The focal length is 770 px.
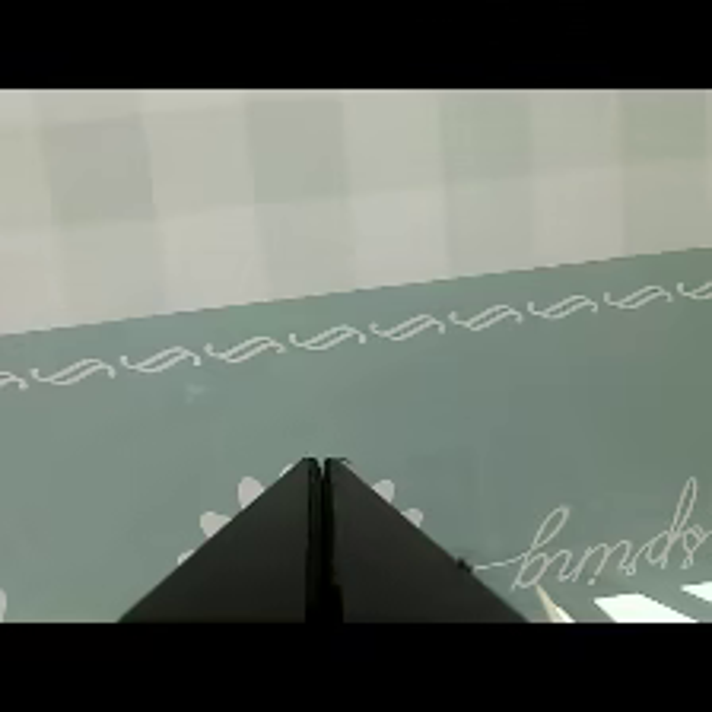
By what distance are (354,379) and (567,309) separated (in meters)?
0.099

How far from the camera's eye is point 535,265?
0.330 metres

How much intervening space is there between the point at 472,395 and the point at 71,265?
177 millimetres

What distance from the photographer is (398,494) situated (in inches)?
13.38

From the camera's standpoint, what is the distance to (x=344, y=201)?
31.5 centimetres

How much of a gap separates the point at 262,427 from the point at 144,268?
0.082 m

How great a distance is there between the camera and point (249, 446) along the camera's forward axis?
327 mm

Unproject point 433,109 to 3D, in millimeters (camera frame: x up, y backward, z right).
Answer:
(106, -312, 42)

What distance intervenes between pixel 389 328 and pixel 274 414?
0.061 m

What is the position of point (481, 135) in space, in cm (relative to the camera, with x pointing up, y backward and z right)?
(9.7, -31.7, 6.2)

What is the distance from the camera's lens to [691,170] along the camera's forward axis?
32.9 cm

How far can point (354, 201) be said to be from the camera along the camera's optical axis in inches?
12.41

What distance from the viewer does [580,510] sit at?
0.353 m

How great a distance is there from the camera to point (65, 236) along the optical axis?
0.302 meters

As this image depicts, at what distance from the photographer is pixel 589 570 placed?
359 mm

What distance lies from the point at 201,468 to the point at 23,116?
15.7 cm

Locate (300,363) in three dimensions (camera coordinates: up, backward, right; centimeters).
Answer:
(0.2, -32.4, -1.3)

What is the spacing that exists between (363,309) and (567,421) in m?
0.107
